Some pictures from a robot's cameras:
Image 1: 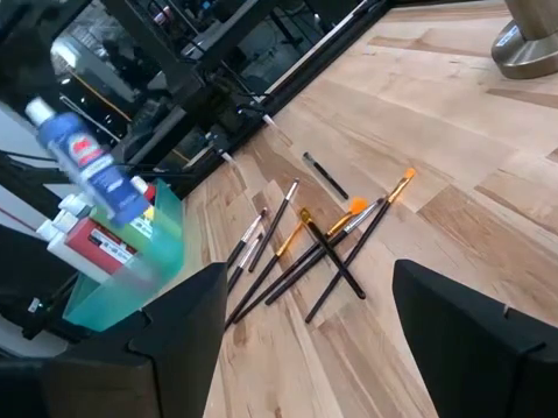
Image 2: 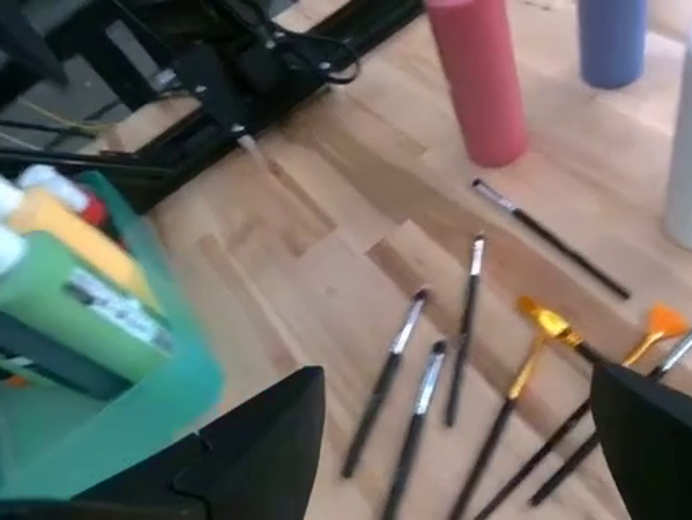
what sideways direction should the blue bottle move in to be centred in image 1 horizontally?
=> Right
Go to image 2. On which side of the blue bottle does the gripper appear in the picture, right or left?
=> Left
